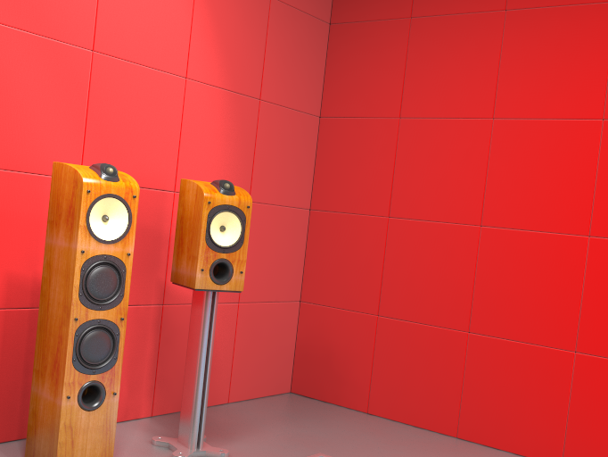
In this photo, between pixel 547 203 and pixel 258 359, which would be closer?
pixel 547 203

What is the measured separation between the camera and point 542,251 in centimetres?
349

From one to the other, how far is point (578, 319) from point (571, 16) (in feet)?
4.34

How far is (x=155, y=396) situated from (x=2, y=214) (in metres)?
1.12

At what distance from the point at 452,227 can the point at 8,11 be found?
2.13 meters

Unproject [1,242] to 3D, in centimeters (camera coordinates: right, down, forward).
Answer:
(-108, 5, 284)

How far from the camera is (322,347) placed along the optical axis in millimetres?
4178

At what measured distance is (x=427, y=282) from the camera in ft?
12.5

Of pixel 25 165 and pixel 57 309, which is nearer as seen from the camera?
pixel 57 309

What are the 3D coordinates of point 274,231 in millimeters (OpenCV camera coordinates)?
(-153, 17, 4052)

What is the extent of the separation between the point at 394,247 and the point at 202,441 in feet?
4.75

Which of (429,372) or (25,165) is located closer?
(25,165)

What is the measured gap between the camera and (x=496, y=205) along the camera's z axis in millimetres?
3635

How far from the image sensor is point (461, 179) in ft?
12.3

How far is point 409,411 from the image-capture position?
3.84 metres

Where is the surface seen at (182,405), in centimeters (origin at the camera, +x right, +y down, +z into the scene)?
(-48, 69, 308)

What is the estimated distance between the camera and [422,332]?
3.82 meters

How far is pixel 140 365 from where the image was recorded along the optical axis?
3412 mm

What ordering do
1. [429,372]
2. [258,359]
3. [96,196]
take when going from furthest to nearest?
1. [258,359]
2. [429,372]
3. [96,196]

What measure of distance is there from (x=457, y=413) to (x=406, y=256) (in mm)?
792

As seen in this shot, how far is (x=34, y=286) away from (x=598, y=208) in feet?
7.60

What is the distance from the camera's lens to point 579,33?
3.45 m

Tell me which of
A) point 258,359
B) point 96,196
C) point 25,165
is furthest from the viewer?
point 258,359
